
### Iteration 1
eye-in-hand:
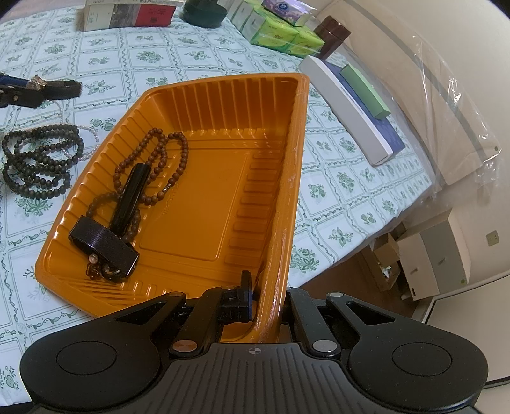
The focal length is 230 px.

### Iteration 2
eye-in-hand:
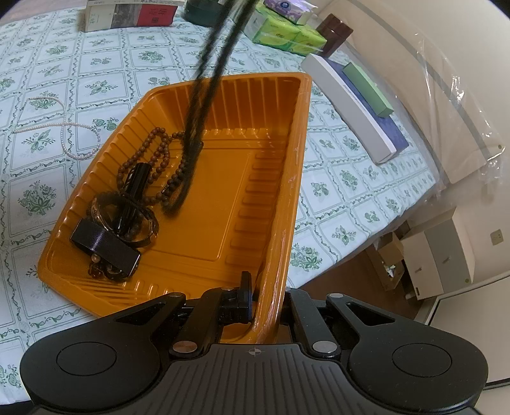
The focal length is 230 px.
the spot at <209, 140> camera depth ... 0.26 metres
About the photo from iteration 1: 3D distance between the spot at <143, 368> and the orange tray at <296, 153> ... 0.14 metres
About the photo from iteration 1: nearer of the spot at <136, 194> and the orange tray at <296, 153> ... the orange tray at <296, 153>
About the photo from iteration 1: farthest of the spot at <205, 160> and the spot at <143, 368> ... the spot at <205, 160>
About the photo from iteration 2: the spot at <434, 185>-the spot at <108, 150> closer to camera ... the spot at <108, 150>
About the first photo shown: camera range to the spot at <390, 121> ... 0.85 metres
